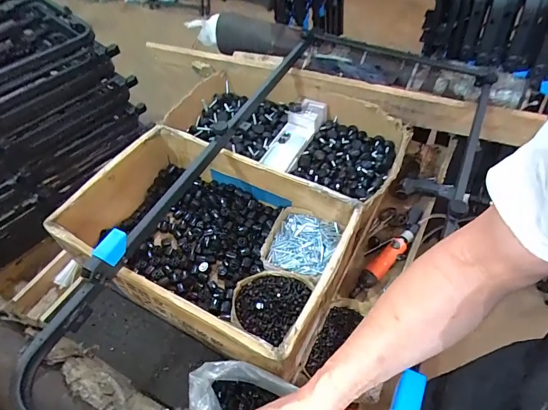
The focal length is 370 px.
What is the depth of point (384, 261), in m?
0.832
